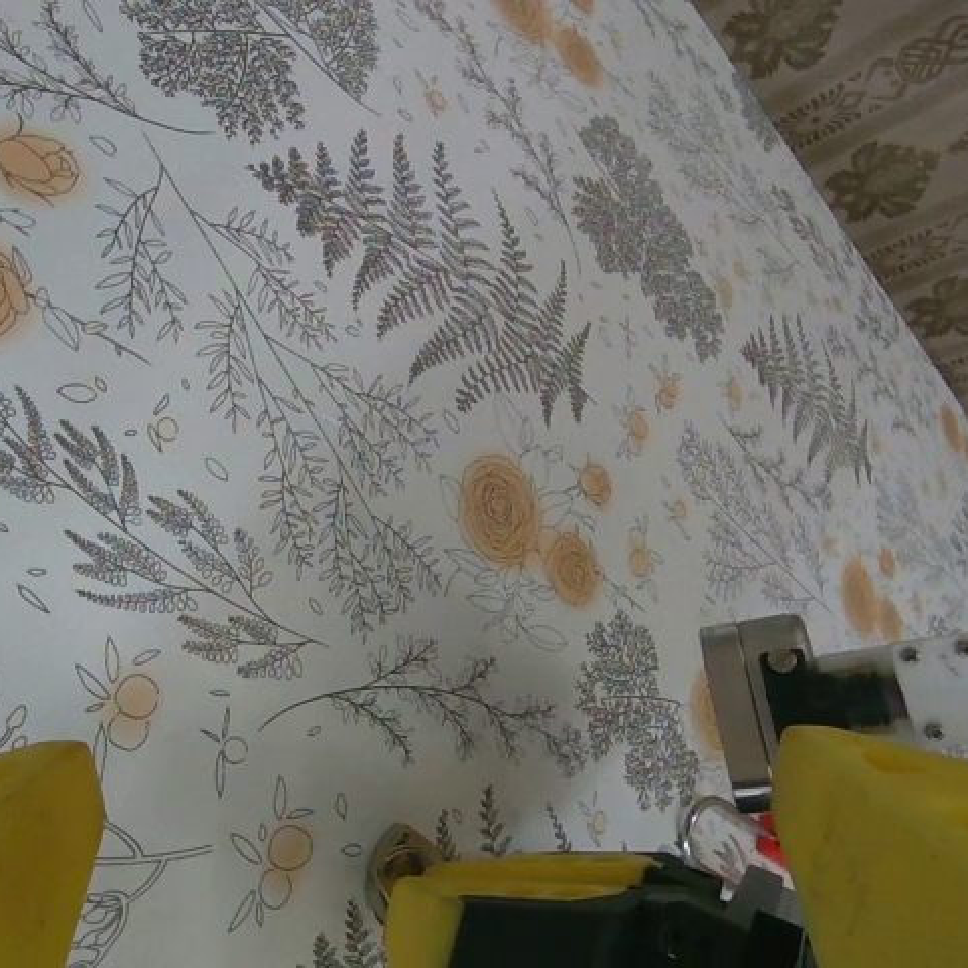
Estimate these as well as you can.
Q: How far must the end effector travel sideways and vertically to aim directly at the lock?
A: left by 7mm, down by 121mm
Q: Along the gripper's pointing direction, how far is the fingertip plane from the lock?
A: 85mm
